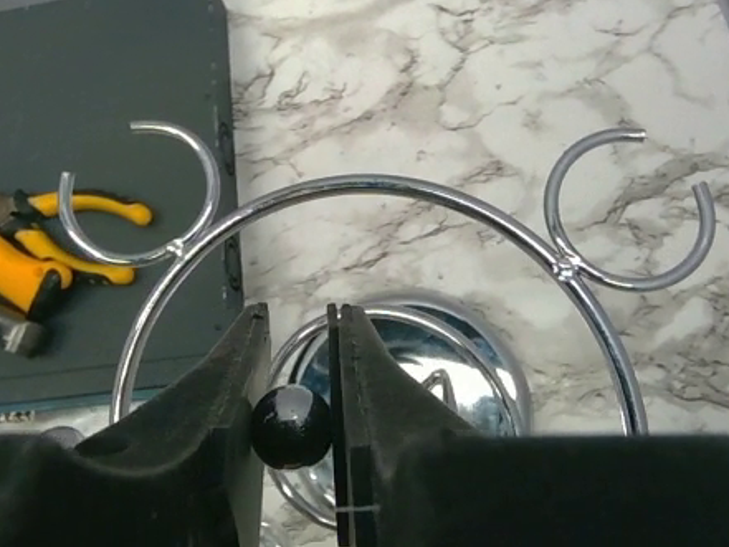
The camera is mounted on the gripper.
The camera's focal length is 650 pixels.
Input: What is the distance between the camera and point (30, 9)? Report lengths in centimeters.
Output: approximately 45.1 centimeters
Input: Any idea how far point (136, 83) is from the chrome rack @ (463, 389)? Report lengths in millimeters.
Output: approximately 292 millimeters
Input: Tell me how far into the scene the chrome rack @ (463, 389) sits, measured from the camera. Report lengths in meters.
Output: approximately 0.389 meters
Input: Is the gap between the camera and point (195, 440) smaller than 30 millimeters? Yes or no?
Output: no
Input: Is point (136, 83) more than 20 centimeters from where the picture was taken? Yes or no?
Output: yes
